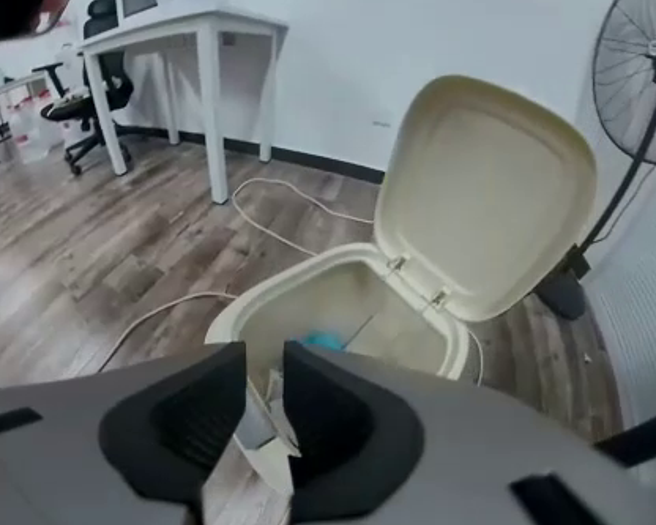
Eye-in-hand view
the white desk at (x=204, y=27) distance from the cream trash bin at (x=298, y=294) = 34.0 inches
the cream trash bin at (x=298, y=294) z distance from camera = 13.2 inches
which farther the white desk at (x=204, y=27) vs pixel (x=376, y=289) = The white desk at (x=204, y=27)
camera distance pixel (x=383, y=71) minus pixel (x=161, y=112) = -11.6 inches
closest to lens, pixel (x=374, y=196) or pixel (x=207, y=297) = Pixel (x=207, y=297)
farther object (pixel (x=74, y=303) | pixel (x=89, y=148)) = Pixel (x=89, y=148)
